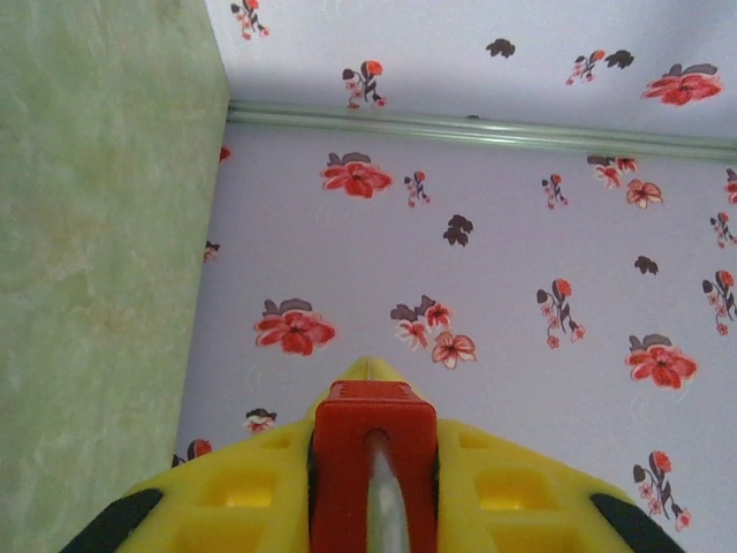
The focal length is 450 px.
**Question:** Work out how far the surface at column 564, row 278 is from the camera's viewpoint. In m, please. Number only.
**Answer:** 0.746

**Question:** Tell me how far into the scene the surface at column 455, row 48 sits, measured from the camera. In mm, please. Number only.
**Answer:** 645

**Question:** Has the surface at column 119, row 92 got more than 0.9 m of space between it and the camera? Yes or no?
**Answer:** No.

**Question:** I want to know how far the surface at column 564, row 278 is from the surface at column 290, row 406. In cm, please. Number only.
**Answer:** 48.3

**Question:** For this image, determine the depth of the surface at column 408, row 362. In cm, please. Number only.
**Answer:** 68.5

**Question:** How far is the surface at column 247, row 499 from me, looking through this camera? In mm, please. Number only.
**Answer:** 71

